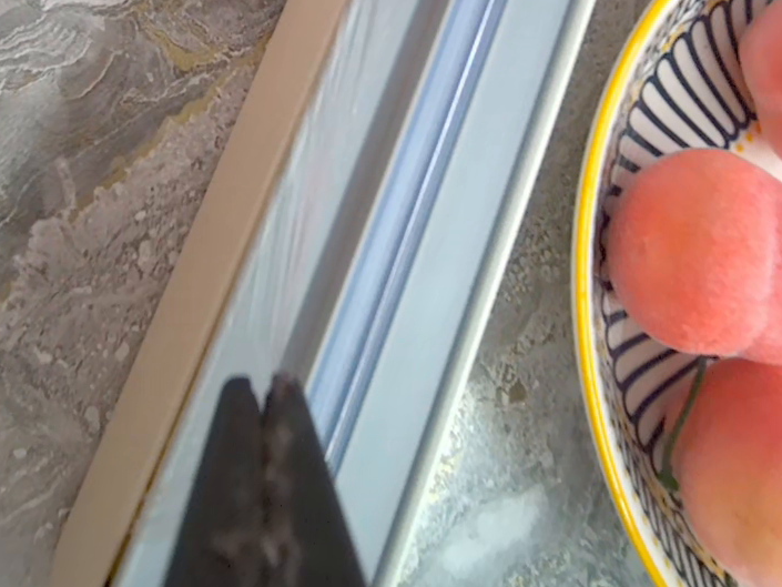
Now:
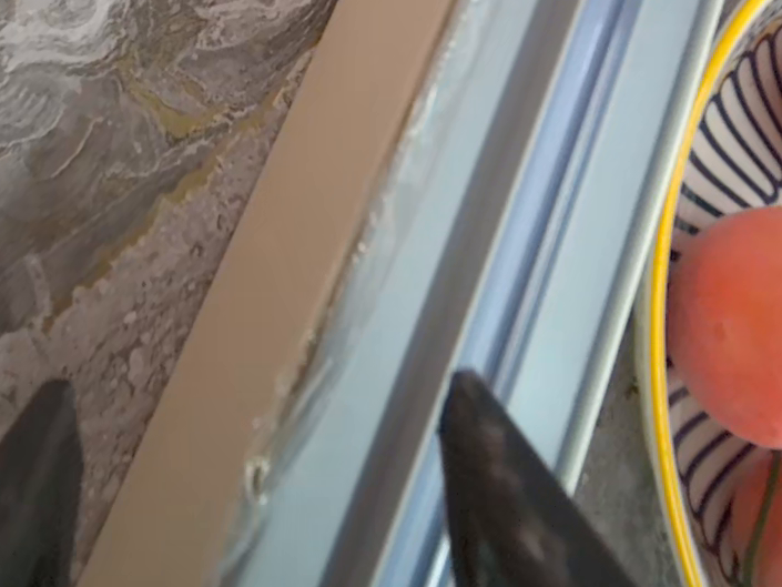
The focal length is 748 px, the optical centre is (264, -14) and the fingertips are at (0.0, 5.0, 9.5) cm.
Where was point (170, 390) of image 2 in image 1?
[173, 276]
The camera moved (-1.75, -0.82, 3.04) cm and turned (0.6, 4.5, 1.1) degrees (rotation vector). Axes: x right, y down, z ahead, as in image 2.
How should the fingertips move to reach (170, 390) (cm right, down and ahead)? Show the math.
Match in image 1: (173, 276)
Lens distortion: small
With the camera's turn undone = (173, 276) rotated by (-0.6, -4.5, -1.1) degrees = (118, 291)
Disparity in y = 291 - 390 = -99 px
Pixels from centre = 291 - (-14) = 305 px
Depth = (focal length * move down - pixels from centre * move ahead) / disparity = (748 * (-0.82) - 305 * 3.04) / (-99) = (-613.36 - 927.2) / (-99) = -1540.56 / (-99) = 15.6 cm
Right of the camera ≈ -2.0 cm
Down from the camera ≈ 7.9 cm
Offset = (right, down, depth) - fingertips = (-2.0, 7.9, 15.6) - (0.0, 5.0, 9.5) = (-2.0, 2.9, 6.1) cm
Between the fingers? no
